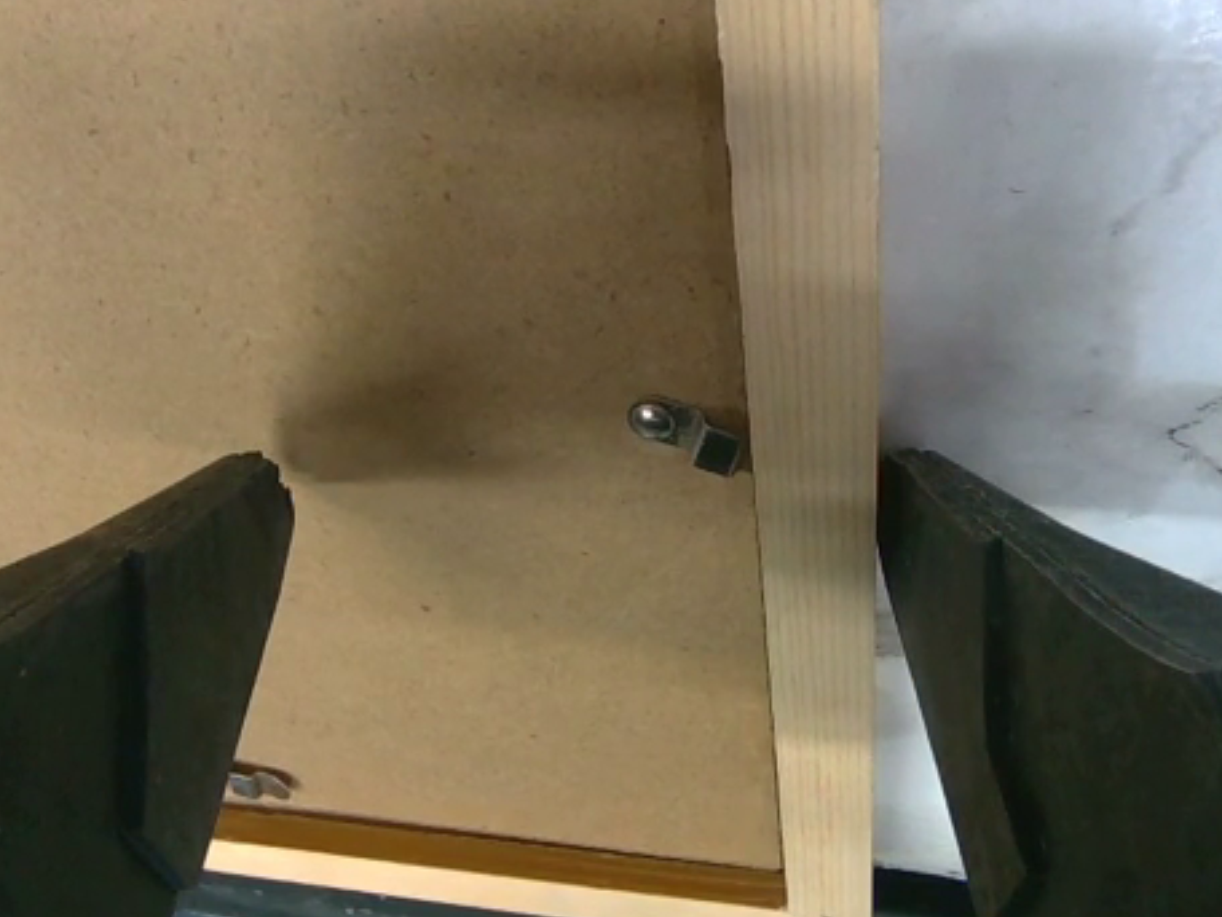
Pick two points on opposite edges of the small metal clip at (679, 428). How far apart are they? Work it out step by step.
True size ~ 1.7 cm
Opposite edges: (635, 404), (743, 463)
Apparent size = sqrt((743 - 635)**2 + (463 - 404)**2) = 123 px
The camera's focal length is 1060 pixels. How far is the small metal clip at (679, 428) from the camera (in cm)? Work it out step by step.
Distance from the camera = focal length * true size / apparent size = 1060 * 1.7 / 123 = 14.7 cm
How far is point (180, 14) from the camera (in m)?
0.126
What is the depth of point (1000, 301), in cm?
13.2
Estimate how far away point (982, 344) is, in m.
0.136
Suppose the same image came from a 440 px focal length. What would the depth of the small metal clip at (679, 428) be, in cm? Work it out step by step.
Distance from the camera = focal length * true size / apparent size = 440 * 1.7 / 123 = 6.1 cm
